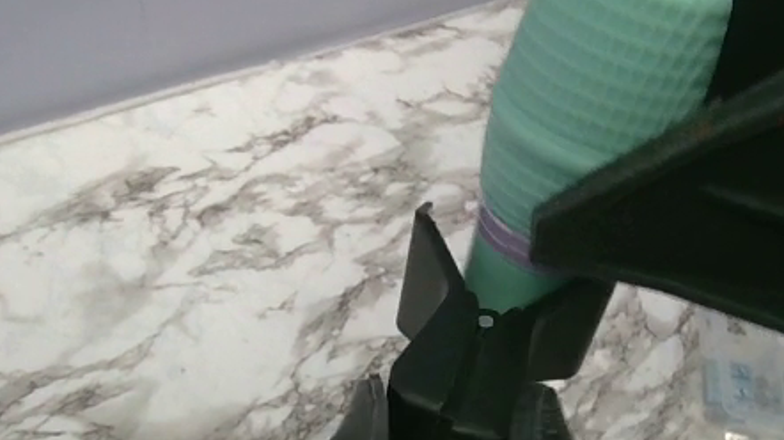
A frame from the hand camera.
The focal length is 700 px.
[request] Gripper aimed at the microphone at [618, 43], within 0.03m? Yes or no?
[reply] no
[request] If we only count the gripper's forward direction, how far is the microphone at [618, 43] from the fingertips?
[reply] 4.0cm from the fingertips.
